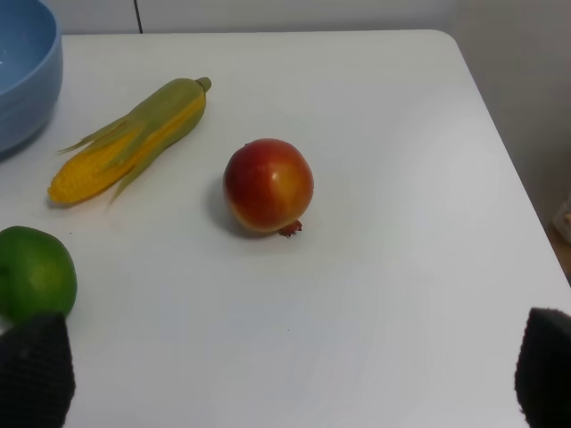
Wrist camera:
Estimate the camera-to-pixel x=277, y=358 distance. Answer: ~39.8 cm
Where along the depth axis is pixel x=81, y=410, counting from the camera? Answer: ~37.4 cm
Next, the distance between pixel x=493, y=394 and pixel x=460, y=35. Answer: ~50.0 cm
